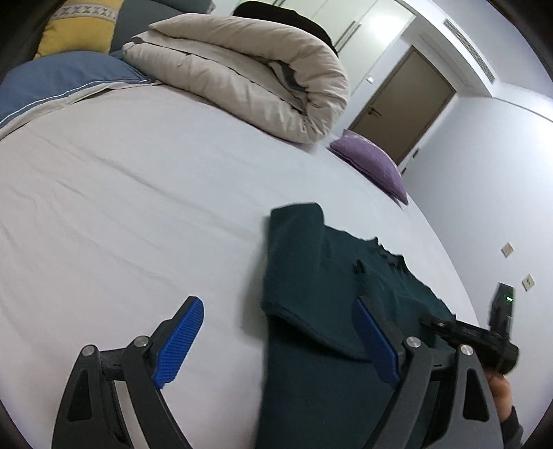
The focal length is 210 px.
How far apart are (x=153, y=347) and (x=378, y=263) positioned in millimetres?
367

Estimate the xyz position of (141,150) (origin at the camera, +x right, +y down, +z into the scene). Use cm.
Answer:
(-20.1, -13.2, 25.2)

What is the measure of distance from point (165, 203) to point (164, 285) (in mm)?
102

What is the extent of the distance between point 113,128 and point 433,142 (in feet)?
10.653

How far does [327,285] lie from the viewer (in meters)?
0.242

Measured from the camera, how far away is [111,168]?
7.96 inches

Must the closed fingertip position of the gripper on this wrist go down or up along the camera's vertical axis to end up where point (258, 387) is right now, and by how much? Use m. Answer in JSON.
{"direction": "down", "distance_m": 0.085}

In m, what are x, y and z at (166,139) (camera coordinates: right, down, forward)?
(-0.187, -0.169, 0.300)

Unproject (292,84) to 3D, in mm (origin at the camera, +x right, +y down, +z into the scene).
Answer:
(51, -461, 514)

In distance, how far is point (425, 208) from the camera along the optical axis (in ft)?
6.541

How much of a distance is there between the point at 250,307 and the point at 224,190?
168mm

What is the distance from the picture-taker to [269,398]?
5.25 inches

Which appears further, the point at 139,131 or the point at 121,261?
the point at 139,131

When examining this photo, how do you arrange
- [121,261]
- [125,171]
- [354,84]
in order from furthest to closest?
[354,84], [125,171], [121,261]

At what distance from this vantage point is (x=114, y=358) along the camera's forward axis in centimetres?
5.6

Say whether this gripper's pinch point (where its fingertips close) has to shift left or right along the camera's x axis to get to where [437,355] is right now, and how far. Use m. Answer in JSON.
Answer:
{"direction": "right", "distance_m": 0.067}

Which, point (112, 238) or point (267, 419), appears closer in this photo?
point (267, 419)

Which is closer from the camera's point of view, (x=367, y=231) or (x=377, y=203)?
(x=367, y=231)

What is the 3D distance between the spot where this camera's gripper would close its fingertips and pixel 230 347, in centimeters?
6.9

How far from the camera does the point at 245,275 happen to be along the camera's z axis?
210 millimetres

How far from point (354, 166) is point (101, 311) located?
932mm

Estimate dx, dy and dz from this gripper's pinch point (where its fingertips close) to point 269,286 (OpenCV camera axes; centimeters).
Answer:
(-0.5, 0.8, 5.3)

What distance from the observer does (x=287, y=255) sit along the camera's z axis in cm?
20.7

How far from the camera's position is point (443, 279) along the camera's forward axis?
54.7cm

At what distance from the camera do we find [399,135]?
2.410 metres

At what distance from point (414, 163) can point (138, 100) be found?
315.7cm

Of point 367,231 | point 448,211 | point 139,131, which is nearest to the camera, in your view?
point 139,131
